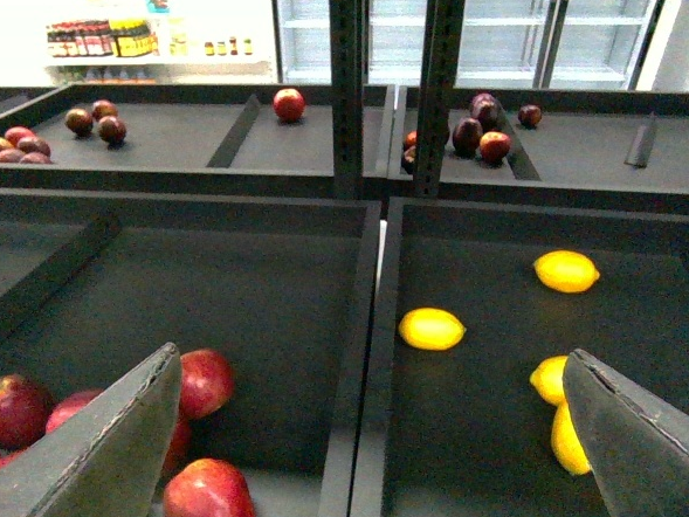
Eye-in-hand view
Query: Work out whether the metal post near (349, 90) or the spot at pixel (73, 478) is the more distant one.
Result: metal post near (349, 90)
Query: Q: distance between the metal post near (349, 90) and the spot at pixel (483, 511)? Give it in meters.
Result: 0.654
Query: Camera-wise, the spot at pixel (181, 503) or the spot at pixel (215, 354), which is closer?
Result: spot at pixel (181, 503)
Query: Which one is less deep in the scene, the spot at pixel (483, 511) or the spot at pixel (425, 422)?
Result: spot at pixel (483, 511)
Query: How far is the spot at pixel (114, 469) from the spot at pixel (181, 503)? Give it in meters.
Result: 0.397
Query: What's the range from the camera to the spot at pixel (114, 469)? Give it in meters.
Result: 0.073
